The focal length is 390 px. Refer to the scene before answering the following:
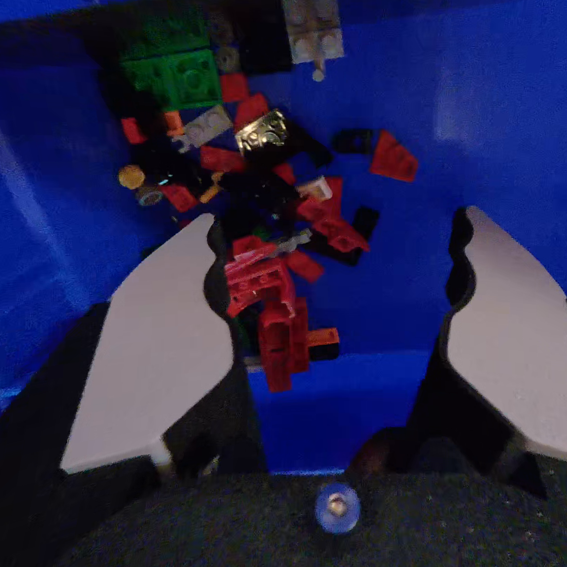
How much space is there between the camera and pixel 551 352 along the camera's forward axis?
0.229 feet

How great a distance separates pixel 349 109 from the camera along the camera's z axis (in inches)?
4.66

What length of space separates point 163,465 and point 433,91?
118mm

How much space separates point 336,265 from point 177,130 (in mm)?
73

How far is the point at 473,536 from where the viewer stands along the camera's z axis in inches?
1.88

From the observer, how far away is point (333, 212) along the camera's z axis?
0.445 ft

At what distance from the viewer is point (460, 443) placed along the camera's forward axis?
7.1 centimetres

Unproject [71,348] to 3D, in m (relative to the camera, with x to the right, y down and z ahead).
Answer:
(-0.040, 0.012, 0.086)

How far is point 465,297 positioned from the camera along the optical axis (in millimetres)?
84

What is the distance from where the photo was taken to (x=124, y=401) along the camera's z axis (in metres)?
0.074

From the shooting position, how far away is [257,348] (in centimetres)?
16.6

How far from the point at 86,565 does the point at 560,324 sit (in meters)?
0.086

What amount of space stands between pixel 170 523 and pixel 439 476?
35mm

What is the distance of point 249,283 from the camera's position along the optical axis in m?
0.143

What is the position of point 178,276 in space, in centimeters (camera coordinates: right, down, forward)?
(-2.4, -0.3, 10.0)

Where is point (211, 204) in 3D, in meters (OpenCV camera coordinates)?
(-0.025, -0.030, 0.143)
